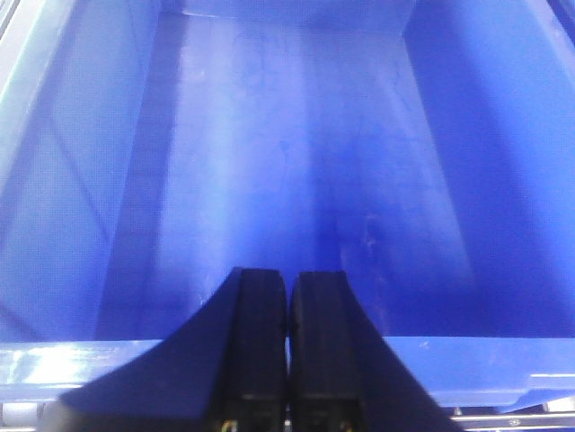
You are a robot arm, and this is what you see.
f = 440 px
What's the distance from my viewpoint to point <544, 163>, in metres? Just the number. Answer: 0.315
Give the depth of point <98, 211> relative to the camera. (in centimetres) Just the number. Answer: 32.6
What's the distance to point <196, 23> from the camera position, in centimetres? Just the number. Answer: 53.5
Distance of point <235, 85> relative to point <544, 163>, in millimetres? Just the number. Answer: 305
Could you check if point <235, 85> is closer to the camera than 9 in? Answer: No
